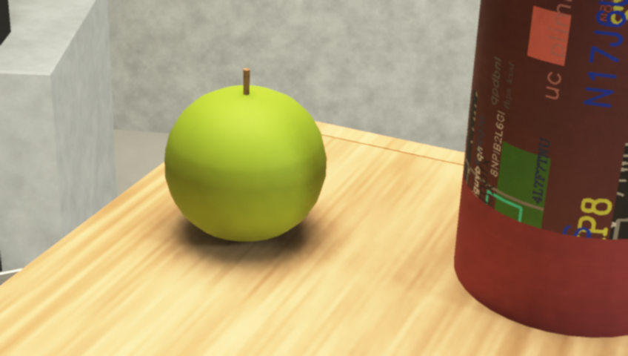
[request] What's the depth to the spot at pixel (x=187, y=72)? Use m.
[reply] Around 3.40 m.
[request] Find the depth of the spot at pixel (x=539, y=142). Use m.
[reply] Around 0.38 m.
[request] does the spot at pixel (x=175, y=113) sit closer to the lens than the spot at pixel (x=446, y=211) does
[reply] No.
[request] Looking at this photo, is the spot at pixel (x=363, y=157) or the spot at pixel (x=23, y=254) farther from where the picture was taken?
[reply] The spot at pixel (x=23, y=254).
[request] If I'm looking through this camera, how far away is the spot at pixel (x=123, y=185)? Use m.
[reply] Around 3.17 m.
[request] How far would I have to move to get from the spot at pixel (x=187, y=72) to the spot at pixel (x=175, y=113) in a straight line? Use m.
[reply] Around 0.14 m.
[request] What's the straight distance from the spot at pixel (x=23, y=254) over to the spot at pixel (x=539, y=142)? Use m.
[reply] Around 1.83 m.
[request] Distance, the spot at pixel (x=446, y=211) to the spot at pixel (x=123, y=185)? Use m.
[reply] Around 2.76 m.
